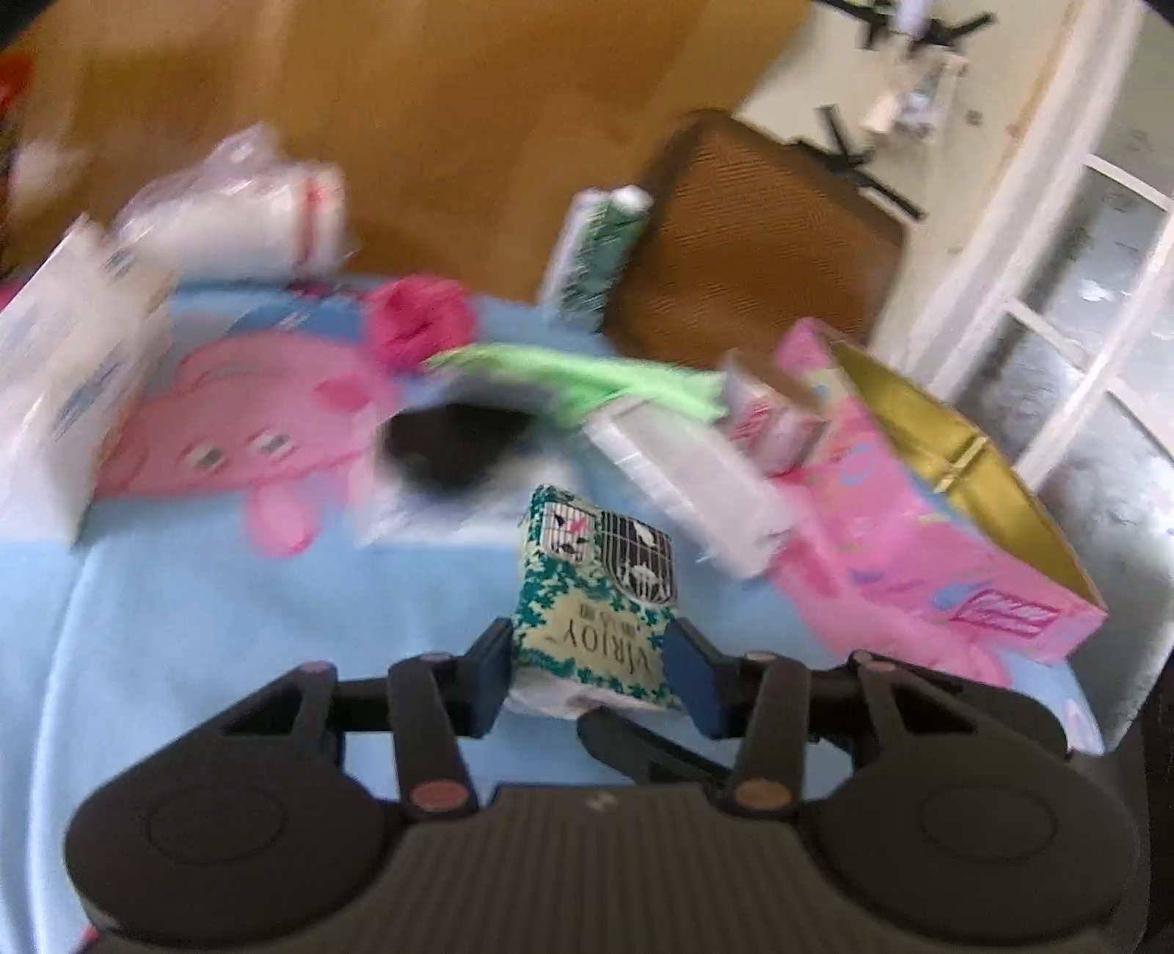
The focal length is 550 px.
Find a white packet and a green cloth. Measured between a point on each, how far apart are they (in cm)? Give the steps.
White packet: at (682, 478), depth ≈ 25.8 cm
Green cloth: at (587, 374), depth ≈ 27.6 cm
Difference across the image ≈ 7.1 cm
Depth difference = 27.6 − 25.8 = 1.8 cm
Distance = √(difference across the image² + depth difference²) = √(7.1² + 1.8²) = 7.3 cm
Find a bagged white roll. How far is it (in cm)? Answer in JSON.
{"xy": [235, 213], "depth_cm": 26.0}
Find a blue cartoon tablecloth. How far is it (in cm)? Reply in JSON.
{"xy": [219, 601], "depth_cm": 14.9}
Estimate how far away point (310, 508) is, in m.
0.195
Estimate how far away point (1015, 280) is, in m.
0.547
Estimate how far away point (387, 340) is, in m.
0.269
